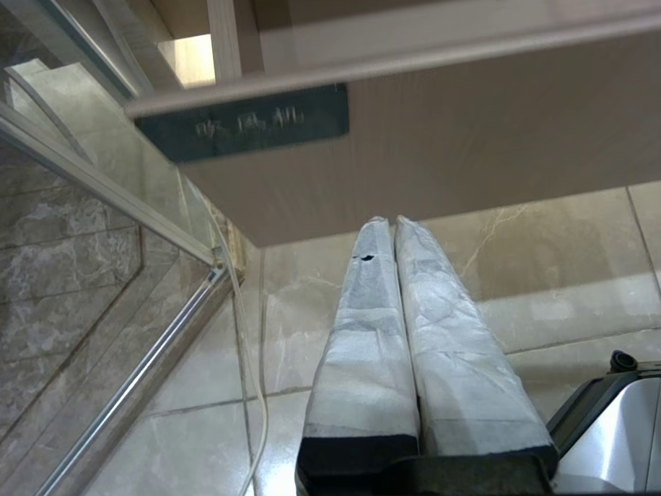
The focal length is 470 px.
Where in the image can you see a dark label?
(242, 123)

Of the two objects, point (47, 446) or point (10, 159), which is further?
point (10, 159)

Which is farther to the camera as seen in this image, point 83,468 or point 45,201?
point 45,201

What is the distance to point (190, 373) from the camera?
0.63m

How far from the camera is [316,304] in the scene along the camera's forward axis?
64.7 centimetres

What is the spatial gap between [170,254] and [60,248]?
0.16 m

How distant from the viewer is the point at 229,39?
31.3 centimetres

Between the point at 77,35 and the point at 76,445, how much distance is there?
477mm

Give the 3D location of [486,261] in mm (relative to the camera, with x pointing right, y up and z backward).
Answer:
(226, -20, -665)

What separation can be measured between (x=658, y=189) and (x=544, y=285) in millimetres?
240

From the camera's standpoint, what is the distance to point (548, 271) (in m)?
0.66

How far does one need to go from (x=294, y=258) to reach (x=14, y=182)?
42.2 cm

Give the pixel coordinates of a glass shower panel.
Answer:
(32,145)

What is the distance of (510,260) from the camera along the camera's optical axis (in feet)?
2.18

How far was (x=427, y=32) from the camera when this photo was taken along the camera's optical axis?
1.447 feet

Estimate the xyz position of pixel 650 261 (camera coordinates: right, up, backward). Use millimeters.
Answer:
(468, -20, -658)

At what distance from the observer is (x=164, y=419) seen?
0.61 m

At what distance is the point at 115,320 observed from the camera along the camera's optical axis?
2.066ft

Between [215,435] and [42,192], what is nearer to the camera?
[215,435]
